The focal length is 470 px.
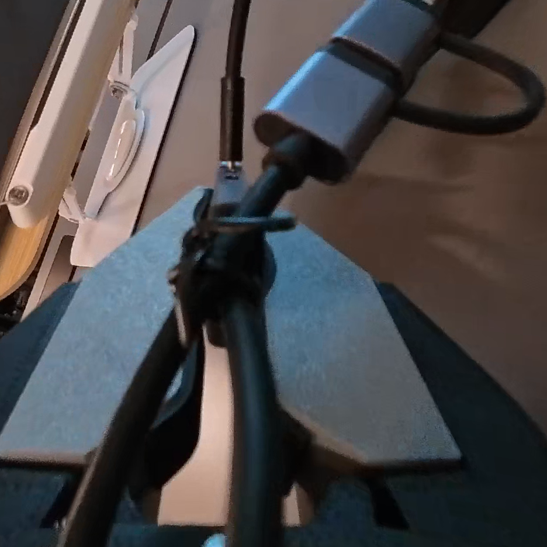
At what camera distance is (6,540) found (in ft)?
0.180

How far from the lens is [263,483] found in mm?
56

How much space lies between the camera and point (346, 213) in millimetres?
184

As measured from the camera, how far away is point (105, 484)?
57mm

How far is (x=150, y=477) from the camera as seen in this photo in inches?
2.83

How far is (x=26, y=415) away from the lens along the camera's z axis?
0.223 ft
